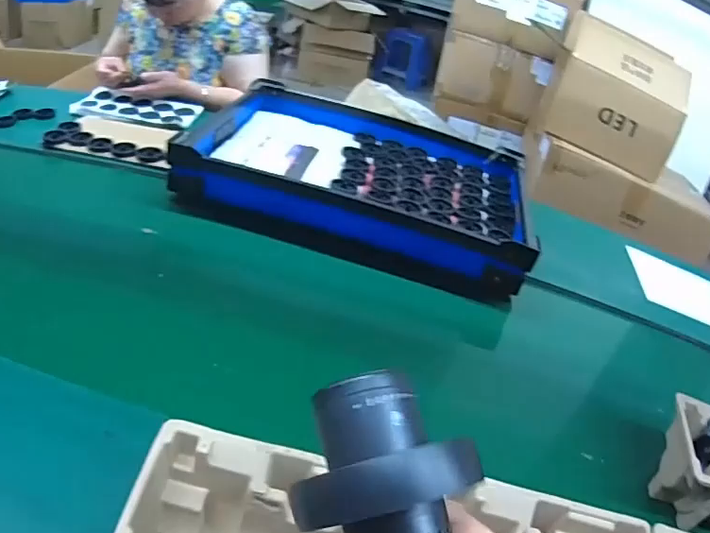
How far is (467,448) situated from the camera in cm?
28.0

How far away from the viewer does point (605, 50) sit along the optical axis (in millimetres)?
1368

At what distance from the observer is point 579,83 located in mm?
1395

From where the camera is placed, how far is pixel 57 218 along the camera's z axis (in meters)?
0.829

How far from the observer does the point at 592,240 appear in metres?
1.207

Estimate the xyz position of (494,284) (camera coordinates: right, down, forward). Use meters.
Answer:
(0.223, 0.025, 0.911)

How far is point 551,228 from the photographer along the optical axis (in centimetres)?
122.2

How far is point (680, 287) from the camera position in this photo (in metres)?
1.110

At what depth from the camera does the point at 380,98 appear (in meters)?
1.774

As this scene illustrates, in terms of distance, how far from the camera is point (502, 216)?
107.9 cm
